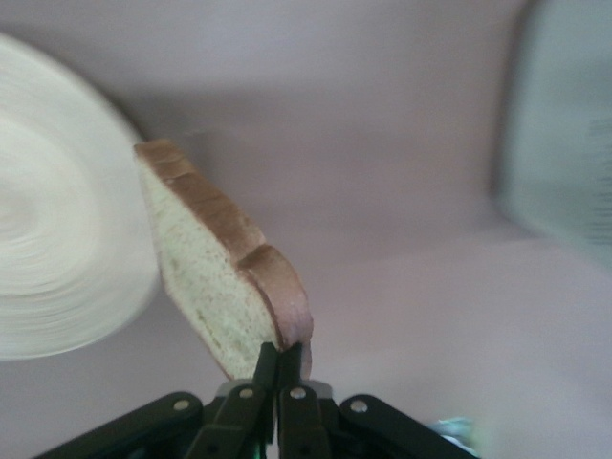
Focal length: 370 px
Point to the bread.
[216, 263]
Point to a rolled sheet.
not found
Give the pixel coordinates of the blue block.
blue block not found
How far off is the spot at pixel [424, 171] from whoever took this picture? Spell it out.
sixteen inches
